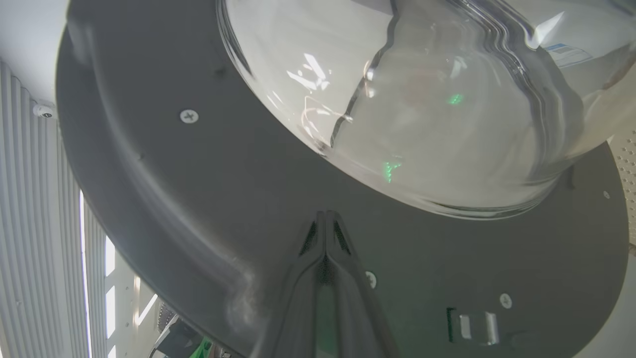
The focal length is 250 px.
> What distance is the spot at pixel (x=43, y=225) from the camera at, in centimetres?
207.1 cm
